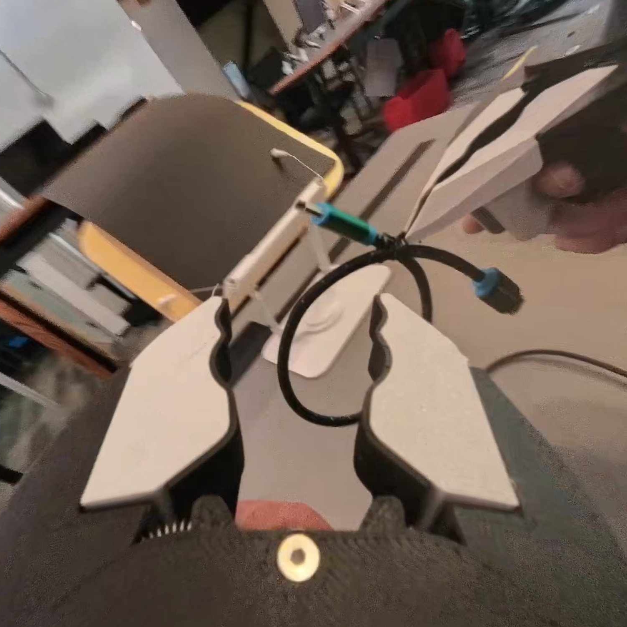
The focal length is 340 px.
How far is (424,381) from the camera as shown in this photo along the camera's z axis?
86mm

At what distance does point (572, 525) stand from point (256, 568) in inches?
2.07

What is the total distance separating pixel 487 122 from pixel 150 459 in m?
0.216

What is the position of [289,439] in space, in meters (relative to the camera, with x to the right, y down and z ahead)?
(-0.033, 0.166, 0.427)

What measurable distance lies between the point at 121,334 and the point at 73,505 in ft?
13.972

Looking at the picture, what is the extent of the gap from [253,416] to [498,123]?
0.446 metres

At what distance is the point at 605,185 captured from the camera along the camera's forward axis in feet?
0.545

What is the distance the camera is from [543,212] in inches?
7.10

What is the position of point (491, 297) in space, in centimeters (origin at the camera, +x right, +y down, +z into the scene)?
(10.2, -0.8, 19.9)

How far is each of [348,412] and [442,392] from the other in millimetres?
337

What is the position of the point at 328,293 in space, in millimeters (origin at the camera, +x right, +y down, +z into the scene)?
(23, -31, 586)

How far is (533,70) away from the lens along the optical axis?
0.191 m

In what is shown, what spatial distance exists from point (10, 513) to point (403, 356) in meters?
0.090

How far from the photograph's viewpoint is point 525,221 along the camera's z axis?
0.181 meters

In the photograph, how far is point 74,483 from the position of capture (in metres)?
0.060

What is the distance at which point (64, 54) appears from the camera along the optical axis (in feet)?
11.700

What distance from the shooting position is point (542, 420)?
287 mm

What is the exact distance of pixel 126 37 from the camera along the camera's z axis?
388.8 centimetres
